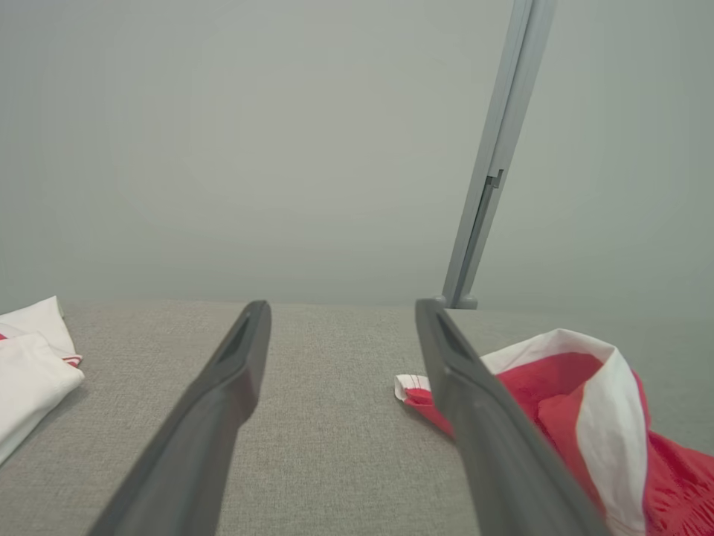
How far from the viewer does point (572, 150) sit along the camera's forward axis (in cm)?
67.5

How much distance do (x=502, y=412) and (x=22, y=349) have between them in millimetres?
323

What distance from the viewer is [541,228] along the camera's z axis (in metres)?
0.736

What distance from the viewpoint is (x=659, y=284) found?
2.672 feet

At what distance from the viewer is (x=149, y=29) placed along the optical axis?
51.9 cm

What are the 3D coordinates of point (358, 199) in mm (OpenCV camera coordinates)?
(3, -121, 661)

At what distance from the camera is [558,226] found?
736 mm

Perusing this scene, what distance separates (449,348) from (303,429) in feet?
0.652

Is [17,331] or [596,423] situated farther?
[17,331]

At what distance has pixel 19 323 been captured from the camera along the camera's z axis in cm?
30.7

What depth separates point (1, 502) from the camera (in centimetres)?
18.1

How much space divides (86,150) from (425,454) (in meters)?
0.660

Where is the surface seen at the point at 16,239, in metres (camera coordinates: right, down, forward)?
(-0.593, -0.051, 0.609)

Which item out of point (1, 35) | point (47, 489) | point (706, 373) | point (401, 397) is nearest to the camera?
point (47, 489)

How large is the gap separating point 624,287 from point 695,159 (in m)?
0.287

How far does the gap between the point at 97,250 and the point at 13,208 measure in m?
0.143

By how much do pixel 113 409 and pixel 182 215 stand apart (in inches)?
17.70

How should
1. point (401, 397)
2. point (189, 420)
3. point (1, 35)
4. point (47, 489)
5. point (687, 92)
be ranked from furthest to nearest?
point (687, 92) > point (1, 35) > point (401, 397) > point (47, 489) > point (189, 420)

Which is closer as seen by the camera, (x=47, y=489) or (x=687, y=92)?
(x=47, y=489)

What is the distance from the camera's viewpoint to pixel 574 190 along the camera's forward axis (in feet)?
2.321

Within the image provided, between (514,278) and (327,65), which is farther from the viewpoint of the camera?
(514,278)

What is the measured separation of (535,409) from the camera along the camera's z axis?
256 mm

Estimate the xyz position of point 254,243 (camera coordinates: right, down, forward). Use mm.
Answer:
(-187, -44, 669)
